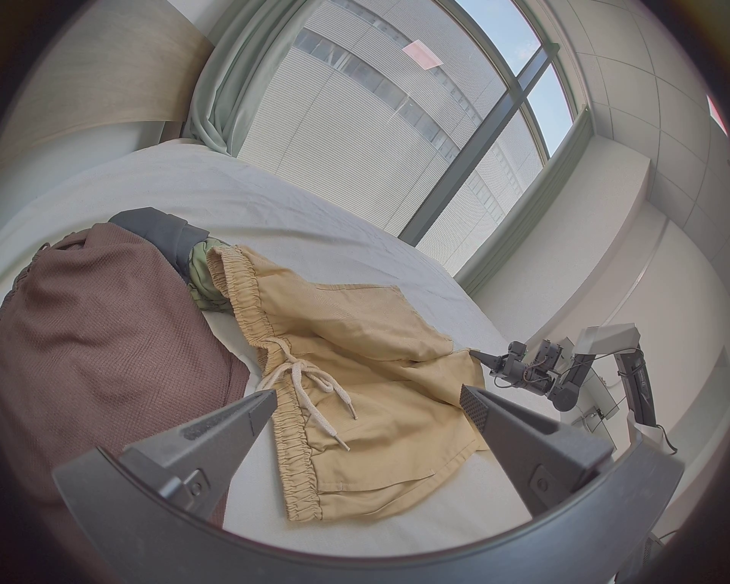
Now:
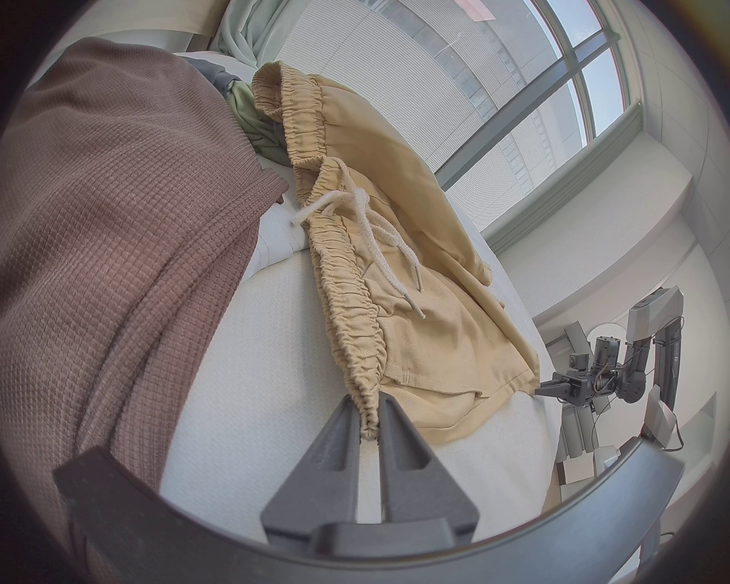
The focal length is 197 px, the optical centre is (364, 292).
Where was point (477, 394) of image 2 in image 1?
[408, 482]
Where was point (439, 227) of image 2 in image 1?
[376, 352]
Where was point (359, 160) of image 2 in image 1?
[298, 328]
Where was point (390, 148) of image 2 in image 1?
[318, 321]
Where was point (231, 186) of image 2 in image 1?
[217, 403]
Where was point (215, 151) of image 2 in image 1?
[199, 376]
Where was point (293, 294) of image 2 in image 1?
[266, 446]
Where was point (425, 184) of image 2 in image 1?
[353, 336]
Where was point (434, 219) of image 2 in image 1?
[369, 350]
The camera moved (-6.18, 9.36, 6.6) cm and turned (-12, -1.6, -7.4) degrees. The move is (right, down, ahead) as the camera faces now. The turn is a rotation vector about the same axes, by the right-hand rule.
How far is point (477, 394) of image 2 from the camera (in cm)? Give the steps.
Match in image 1: (408, 482)
Lens distortion: too large to triangulate
Depth ~ 14.2 cm
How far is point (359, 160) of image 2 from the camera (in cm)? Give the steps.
Match in image 1: (298, 328)
Lens distortion: too large to triangulate
Depth ~ 14.1 cm
